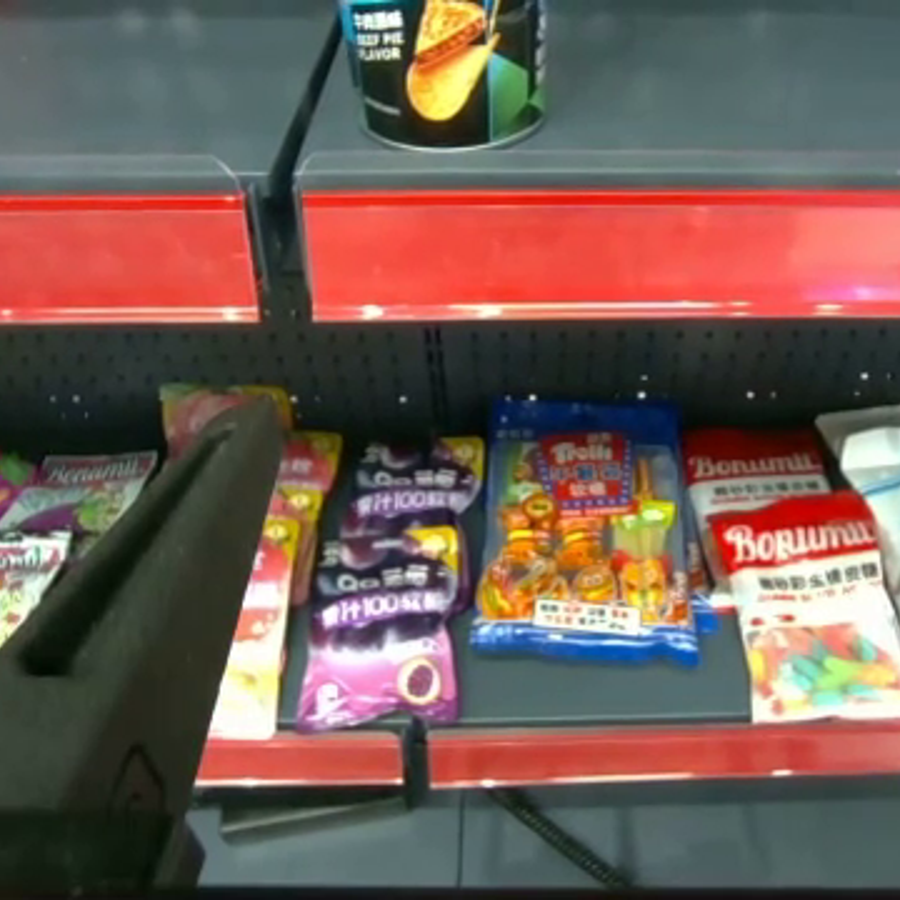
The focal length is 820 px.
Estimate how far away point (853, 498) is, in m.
0.638
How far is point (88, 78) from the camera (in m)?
0.304
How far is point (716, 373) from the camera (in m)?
0.711
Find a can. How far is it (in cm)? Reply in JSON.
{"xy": [446, 53], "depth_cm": 24.3}
